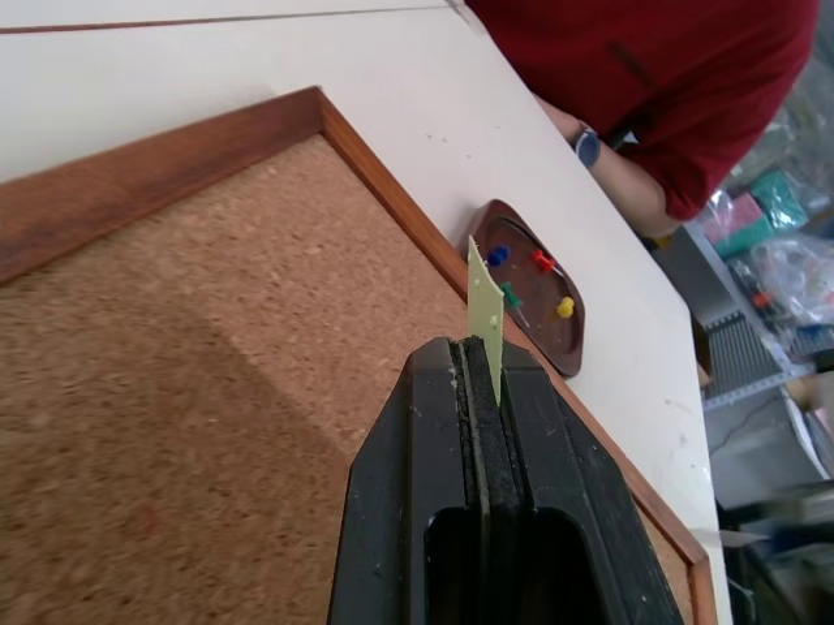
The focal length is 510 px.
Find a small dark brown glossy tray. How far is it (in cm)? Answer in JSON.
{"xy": [568, 341], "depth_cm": 28.9}
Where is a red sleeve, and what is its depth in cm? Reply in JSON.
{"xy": [650, 78], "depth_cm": 61.5}
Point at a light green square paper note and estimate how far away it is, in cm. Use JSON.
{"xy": [486, 309], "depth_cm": 9.2}
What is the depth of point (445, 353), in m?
0.08
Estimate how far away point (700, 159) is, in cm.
67.6
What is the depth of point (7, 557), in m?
0.08
